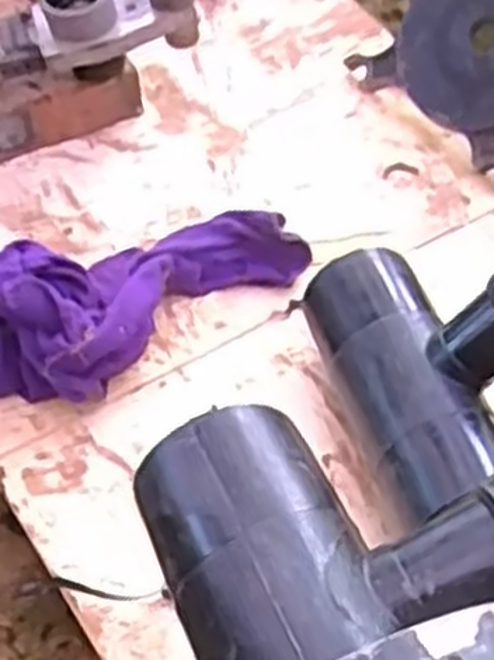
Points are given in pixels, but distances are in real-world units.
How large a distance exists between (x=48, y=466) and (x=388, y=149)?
1.425ft

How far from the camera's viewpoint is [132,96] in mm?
965

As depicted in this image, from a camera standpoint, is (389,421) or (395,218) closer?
(389,421)

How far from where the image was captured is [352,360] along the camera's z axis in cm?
68.3

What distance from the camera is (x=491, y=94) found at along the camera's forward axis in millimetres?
912

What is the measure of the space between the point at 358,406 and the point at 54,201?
0.387 m

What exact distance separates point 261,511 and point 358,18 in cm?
75.6

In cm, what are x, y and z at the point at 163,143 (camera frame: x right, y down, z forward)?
(-7.4, -16.7, 96.0)

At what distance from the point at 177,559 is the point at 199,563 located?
1.7 centimetres

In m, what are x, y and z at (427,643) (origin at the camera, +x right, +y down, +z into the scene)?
(0.061, 0.106, 0.322)

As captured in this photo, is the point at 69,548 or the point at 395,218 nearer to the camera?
the point at 69,548

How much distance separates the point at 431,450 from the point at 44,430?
296mm

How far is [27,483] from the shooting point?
28.81 inches

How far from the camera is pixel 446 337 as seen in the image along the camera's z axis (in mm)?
666

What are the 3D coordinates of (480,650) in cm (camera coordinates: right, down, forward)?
(8.0, 11.0, 32.4)

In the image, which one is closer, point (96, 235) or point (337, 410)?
point (337, 410)

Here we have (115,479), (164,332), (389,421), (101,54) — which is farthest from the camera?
(101,54)

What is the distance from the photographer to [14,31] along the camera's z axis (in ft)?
2.984

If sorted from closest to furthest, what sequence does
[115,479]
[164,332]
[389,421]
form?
[389,421]
[115,479]
[164,332]

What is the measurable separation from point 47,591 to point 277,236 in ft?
1.098

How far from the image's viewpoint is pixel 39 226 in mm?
901

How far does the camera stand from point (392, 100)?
971 millimetres

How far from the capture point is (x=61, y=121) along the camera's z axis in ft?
3.140
